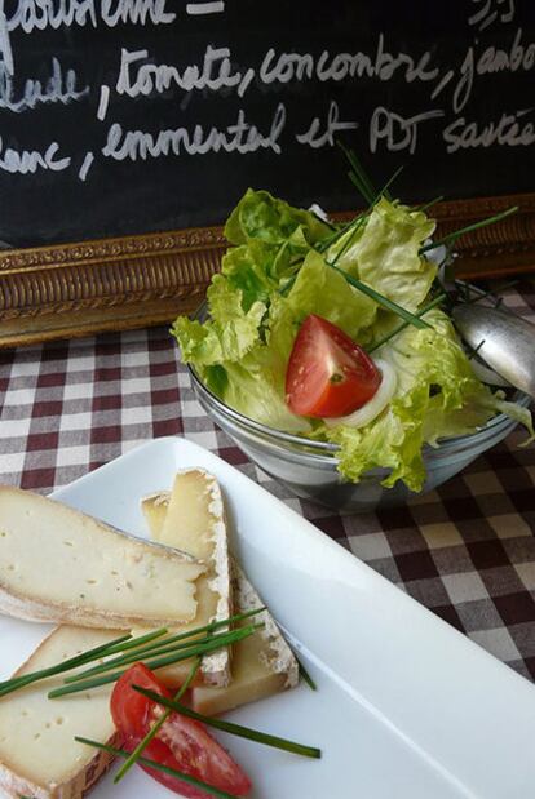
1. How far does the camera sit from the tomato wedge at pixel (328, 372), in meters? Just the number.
0.557
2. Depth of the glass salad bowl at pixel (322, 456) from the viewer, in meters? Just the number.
0.561
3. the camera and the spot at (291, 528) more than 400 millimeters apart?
yes
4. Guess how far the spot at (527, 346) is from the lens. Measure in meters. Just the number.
0.574
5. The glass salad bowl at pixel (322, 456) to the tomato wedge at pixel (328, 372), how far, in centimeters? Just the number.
3.7
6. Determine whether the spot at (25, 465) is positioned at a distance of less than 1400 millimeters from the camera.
yes
